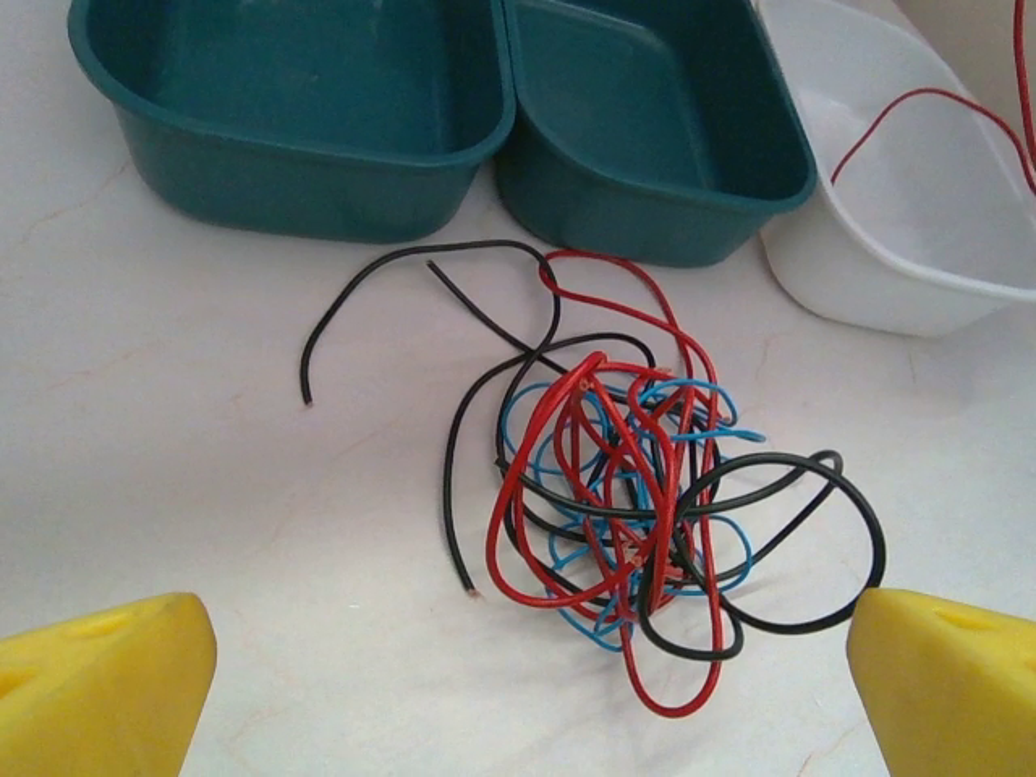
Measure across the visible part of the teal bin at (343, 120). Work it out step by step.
True span ≈ 14.4 cm
Edges: (120, 121), (512, 121)
Apparent span = 512 - 120 = 392 px
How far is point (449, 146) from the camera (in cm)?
33.2
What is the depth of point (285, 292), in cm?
26.9
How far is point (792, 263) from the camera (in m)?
0.353
